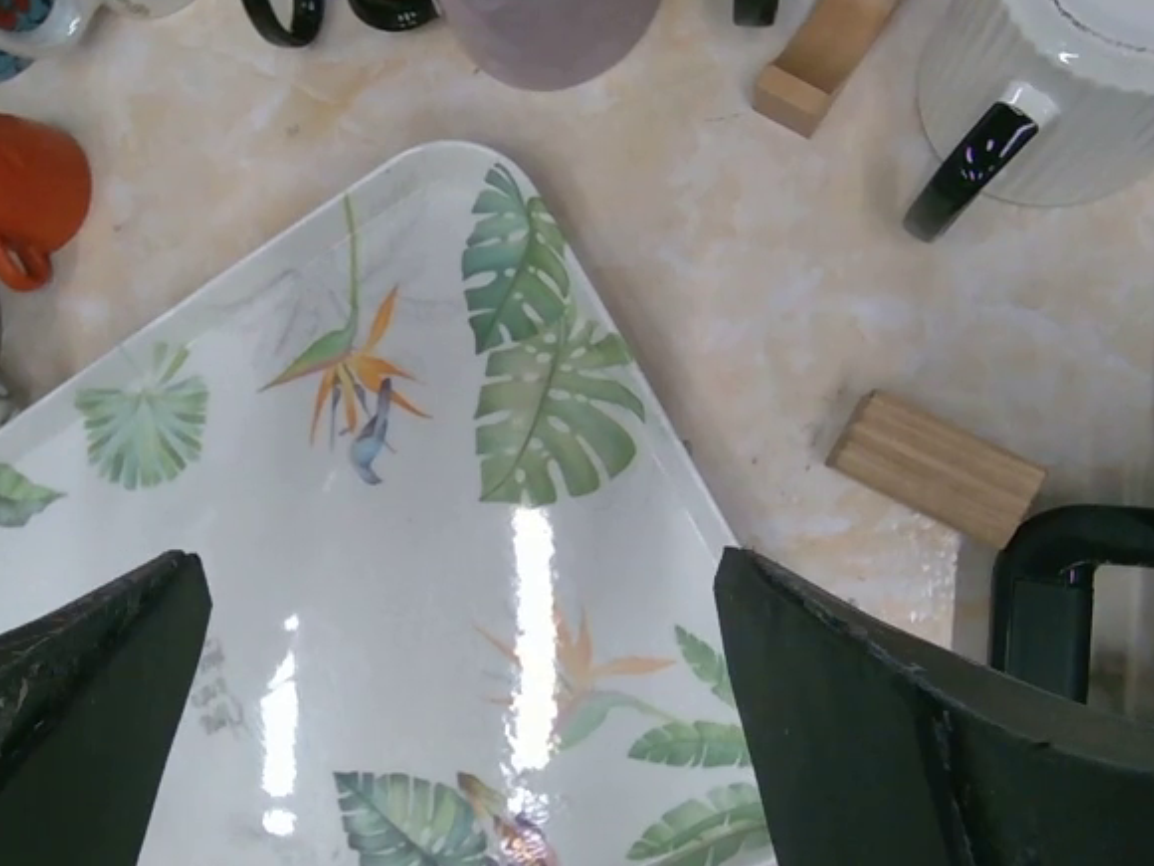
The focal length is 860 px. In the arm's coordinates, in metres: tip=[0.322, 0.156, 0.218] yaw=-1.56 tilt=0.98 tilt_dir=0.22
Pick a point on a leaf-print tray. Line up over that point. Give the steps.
Leaf-print tray: pixel (373, 429)
Going straight down, the gripper lands at: (614, 538)
Offset right in the picture ~ -0.102 m
Offset up in the picture ~ 0.045 m
Picture right, in the arm's axes = (cos(yaw), sin(yaw)) = (cos(-1.56), sin(-1.56)) = (0.011, -1.000)
Picture up, in the arm's axes = (-sin(yaw), cos(yaw)) = (1.000, 0.011)
Move = offset right * picture right + offset up * picture up = -0.102 * (0.011, -1.000) + 0.045 * (1.000, 0.011) = (0.044, 0.102) m
Target = tip + move = (0.322, 0.156) + (0.044, 0.102) = (0.366, 0.258) m
Distance to move = sqrt(0.044**2 + 0.102**2) = 0.111 m
Lined up already (within 0.02 m)? 0.111 >= 0.02, so no
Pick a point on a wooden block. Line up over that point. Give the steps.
Wooden block: pixel (906, 454)
Going straight down, the gripper lands at: (614, 538)
Offset right in the picture ~ 0.101 m
Offset up in the picture ~ 0.029 m
Picture right, in the arm's axes = (cos(yaw), sin(yaw)) = (cos(-1.56), sin(-1.56)) = (0.011, -1.000)
Picture up, in the arm's axes = (-sin(yaw), cos(yaw)) = (1.000, 0.011)
Move = offset right * picture right + offset up * picture up = 0.101 * (0.011, -1.000) + 0.029 * (1.000, 0.011) = (0.030, -0.101) m
Target = tip + move = (0.322, 0.156) + (0.030, -0.101) = (0.352, 0.055) m
Distance to move = sqrt(0.030**2 + (-0.101)**2) = 0.105 m
Lined up already (within 0.02 m)? 0.105 >= 0.02, so no
